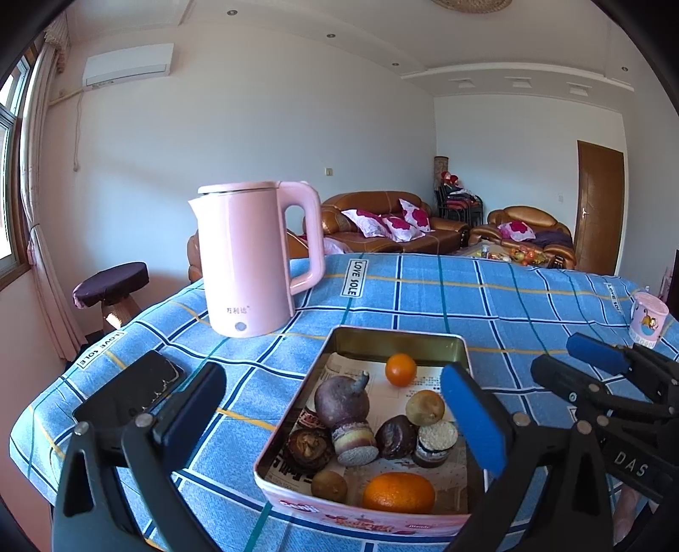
Seen from the camera, the pink kettle located at 251,263 lies further off than the pink-walled metal tin located at 399,334 by about 6cm.
The 3D distance between the pink-walled metal tin located at 399,334 and the dark fruit located at 396,430 comes to 12cm.
The distance from the camera to the black phone located at 127,395 minus the distance to the kiwi located at 424,408 comes out to 3cm.
Seen from the camera, the dark fruit located at 396,430 lies at a depth of 17cm.
The purple root located at 341,400 has a depth from the camera of 19cm.
Point 267,92 has a depth from the camera of 192cm.
The estimated depth of point 436,99 from the camera is 351cm.
The vector from the black phone located at 127,395 to point 267,92 has a length of 269cm.
